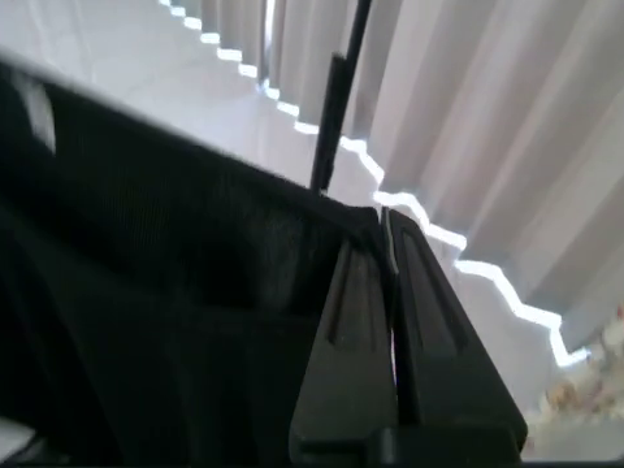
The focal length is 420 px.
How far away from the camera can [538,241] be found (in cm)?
139.8

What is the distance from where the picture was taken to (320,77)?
1.77 meters

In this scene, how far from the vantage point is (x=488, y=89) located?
1.32 metres

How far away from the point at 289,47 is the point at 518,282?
1342 millimetres

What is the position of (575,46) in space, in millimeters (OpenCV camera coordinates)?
(708, -507, 1069)

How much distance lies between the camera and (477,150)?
141.9 centimetres

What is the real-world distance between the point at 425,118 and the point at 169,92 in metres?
1.10

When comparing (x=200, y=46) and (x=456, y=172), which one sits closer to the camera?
(x=456, y=172)

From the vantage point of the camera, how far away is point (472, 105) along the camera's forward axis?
4.578ft

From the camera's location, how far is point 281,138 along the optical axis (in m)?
1.76

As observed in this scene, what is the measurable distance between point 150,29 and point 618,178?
2216 mm

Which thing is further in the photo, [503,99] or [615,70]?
[503,99]

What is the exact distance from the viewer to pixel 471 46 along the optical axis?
1.31 metres

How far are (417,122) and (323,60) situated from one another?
0.49m

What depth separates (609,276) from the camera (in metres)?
1.23

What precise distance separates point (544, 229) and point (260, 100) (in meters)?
1.30

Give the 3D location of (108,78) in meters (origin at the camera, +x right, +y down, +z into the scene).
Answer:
(-0.880, -0.675, 1.875)

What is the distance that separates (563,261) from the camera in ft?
4.40

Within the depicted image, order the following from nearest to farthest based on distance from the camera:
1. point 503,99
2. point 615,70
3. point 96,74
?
point 615,70, point 503,99, point 96,74

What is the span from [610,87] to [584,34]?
0.16m

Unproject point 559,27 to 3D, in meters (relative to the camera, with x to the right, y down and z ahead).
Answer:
(0.672, -0.561, 1.081)

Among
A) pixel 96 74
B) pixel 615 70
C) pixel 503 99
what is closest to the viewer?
pixel 615 70

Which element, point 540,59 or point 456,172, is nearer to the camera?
point 540,59
